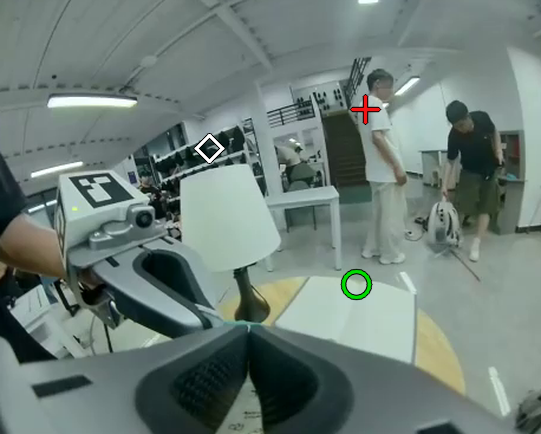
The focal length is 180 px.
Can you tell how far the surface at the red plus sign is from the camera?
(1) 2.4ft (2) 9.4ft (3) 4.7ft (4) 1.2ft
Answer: 3
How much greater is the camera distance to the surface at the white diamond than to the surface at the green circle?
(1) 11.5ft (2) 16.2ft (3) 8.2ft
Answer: 3
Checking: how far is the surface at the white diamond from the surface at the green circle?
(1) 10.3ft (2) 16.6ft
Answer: 1
